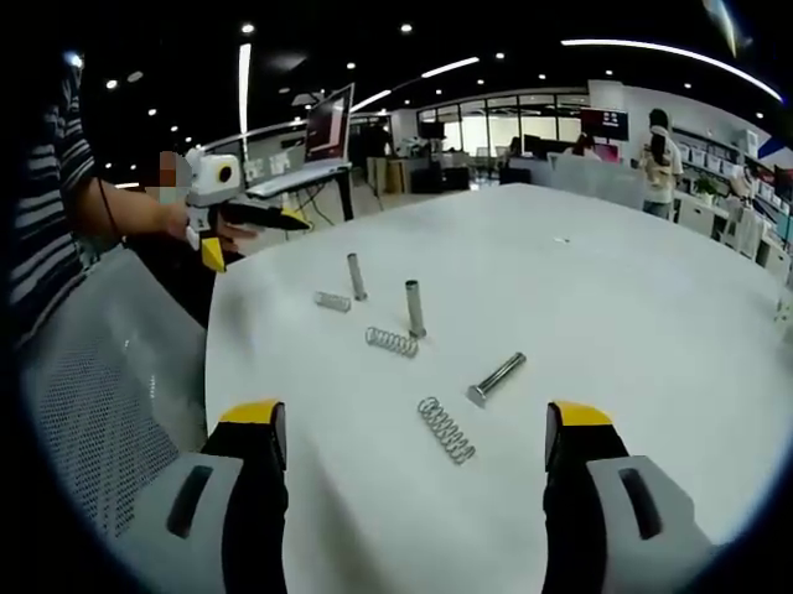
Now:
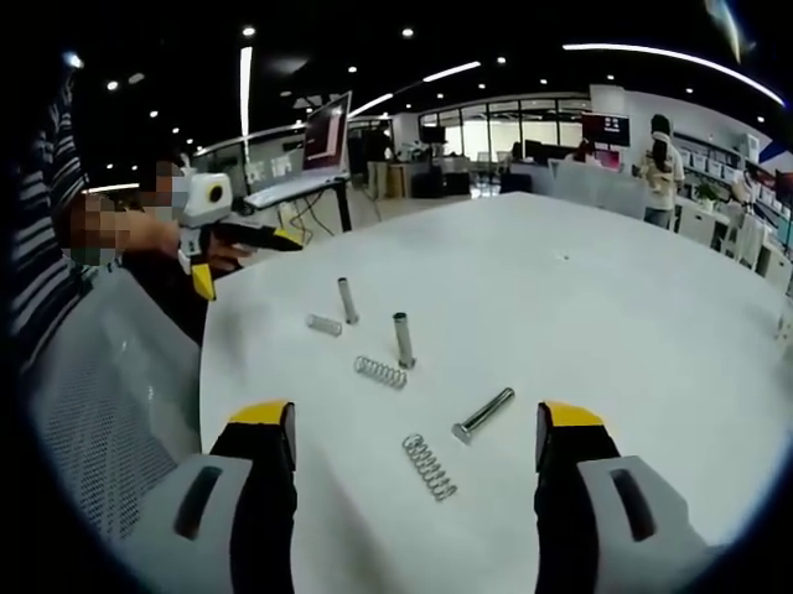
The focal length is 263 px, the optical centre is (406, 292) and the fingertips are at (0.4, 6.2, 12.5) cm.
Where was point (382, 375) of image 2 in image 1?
[393, 345]
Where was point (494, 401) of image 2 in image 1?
[507, 364]
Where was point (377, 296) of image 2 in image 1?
[383, 276]
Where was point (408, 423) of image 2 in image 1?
[421, 389]
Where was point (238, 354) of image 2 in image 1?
[244, 333]
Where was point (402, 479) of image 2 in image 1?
[416, 445]
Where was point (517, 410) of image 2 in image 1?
[527, 380]
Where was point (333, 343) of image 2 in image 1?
[342, 318]
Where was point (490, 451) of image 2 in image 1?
[503, 416]
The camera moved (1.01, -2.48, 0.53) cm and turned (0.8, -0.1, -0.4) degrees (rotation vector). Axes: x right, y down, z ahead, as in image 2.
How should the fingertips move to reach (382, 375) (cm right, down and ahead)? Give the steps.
Same point in image 1: (393, 345)
Lens distortion: too large to triangulate
Estimated depth ≈ 23.3 cm
Right of the camera ≈ -2.3 cm
Down from the camera ≈ 7.6 cm
From the fingertips = (right, down, depth) - fingertips = (-2.3, 7.6, 23.3) - (0.4, 6.2, 12.5) = (-2.7, 1.4, 10.8) cm
Would closing now pinch that exact spot? no
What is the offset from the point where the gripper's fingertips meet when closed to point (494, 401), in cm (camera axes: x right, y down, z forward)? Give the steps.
Same point in image 1: (507, 364)
Lens distortion: too large to triangulate
Estimated depth ≈ 18.8 cm
Right of the camera ≈ 7.0 cm
Down from the camera ≈ 8.6 cm
From the fingertips = (right, down, depth) - fingertips = (7.0, 8.6, 18.8) - (0.4, 6.2, 12.5) = (6.6, 2.4, 6.3) cm
Would closing now pinch that exact spot? no
